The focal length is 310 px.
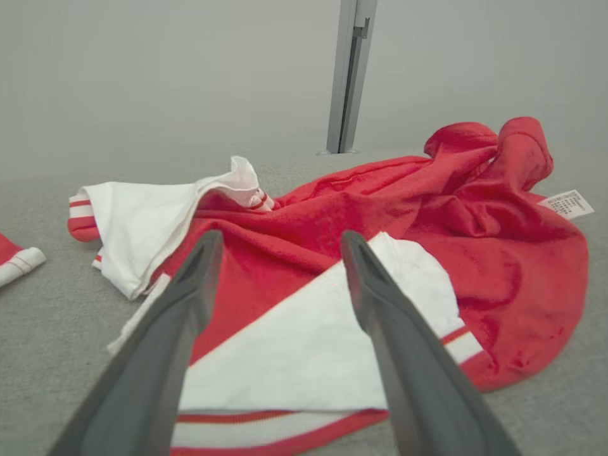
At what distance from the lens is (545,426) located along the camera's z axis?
0.486 ft

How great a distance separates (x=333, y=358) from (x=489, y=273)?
0.388 feet

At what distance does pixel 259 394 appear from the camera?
133 millimetres

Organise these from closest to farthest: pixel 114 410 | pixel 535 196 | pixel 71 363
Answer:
pixel 114 410 < pixel 71 363 < pixel 535 196

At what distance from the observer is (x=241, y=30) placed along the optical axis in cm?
52.9

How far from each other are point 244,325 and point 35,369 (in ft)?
0.37

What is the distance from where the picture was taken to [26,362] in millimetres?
154

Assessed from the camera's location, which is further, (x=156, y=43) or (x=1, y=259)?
(x=156, y=43)

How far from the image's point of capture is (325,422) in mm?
136

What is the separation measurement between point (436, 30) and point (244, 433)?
725 millimetres

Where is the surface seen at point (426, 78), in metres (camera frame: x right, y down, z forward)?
(0.259, -0.317, 0.652)

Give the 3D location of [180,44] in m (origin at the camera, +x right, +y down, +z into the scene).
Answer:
(-0.216, -0.324, 0.520)

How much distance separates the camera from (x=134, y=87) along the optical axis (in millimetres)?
544

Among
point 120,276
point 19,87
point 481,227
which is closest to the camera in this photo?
point 120,276

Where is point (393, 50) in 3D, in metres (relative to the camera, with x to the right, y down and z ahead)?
(0.177, -0.351, 0.604)

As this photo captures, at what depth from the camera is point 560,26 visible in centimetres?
63.9

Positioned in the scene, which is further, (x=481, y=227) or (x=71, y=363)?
(x=481, y=227)

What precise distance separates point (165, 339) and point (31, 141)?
0.73 meters

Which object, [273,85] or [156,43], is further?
[273,85]

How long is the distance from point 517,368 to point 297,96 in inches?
23.02

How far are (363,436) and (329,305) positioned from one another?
0.06 meters

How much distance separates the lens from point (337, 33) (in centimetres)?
56.7

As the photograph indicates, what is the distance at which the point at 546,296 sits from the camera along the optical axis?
0.18 m
